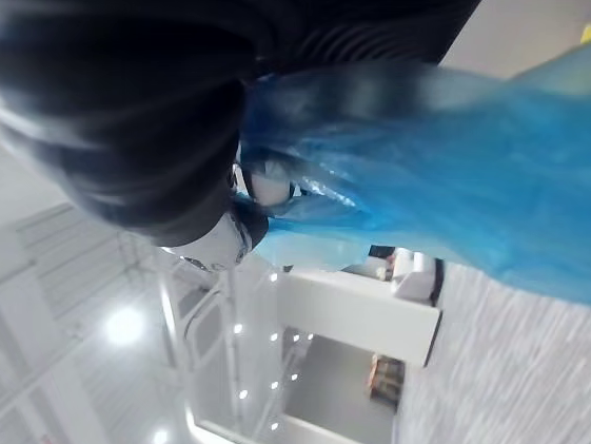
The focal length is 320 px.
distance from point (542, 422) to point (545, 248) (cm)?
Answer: My estimate is 215.6 cm.
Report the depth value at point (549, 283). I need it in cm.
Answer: Looks like 7.9 cm.
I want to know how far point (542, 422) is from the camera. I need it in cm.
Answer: That's 161.0 cm.
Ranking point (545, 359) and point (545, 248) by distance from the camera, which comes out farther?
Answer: Point (545, 359) is further away.
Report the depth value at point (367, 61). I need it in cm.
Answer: It's about 7.3 cm away.
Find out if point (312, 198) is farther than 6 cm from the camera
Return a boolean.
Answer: true
